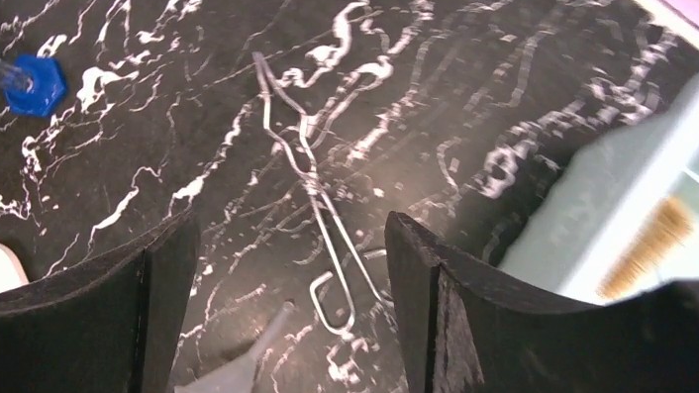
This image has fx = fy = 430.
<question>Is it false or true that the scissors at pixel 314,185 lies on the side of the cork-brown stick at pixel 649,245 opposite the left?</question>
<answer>false</answer>
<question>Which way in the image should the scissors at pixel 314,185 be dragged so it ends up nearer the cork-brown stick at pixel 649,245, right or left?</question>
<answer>right</answer>
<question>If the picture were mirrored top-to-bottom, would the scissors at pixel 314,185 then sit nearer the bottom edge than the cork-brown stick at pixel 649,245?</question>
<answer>yes</answer>
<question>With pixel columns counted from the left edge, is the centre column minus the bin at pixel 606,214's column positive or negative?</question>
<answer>negative</answer>
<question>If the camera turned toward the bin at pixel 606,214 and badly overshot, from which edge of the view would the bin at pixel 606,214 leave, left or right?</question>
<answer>left</answer>
